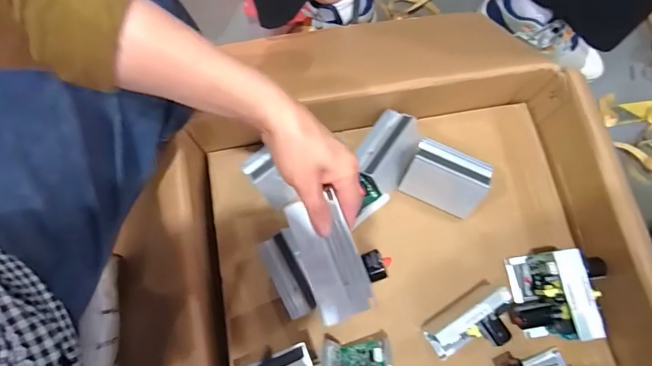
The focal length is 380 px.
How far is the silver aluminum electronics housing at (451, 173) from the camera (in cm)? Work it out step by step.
Endpoints: (411, 162), (485, 196)
Real size: about 12.1 cm
Size in the image = sqrt((485 - 411)^2 + (196 - 162)^2) = 81 px
Depth = focal length * real size / size in the image = 380 * 12.1 / 81 = 56.8 cm
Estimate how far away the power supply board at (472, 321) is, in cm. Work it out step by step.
Endpoints: (423, 333), (510, 333)
Real size: about 11.9 cm
Size in the image = 510 - 423 = 87 px
Depth = focal length * real size / size in the image = 380 * 11.9 / 87 = 52.0 cm
